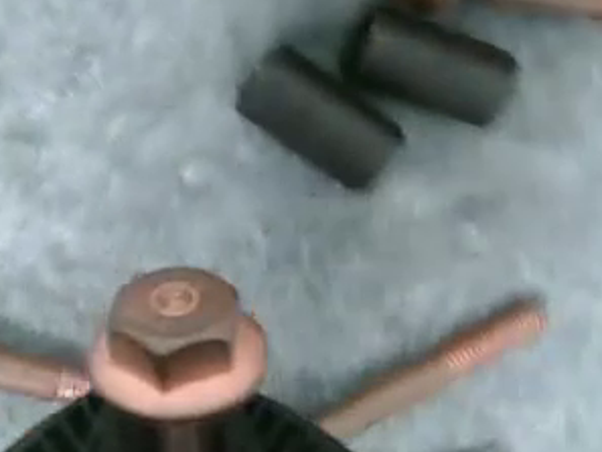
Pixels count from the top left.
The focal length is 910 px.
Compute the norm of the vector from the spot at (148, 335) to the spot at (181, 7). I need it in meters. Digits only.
0.112
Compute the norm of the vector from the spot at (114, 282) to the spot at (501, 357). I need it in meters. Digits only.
0.099
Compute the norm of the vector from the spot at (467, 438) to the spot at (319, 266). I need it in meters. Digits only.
0.062
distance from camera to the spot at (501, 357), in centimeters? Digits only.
23.5
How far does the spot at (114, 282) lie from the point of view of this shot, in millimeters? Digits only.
209
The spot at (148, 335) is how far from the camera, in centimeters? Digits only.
10.6
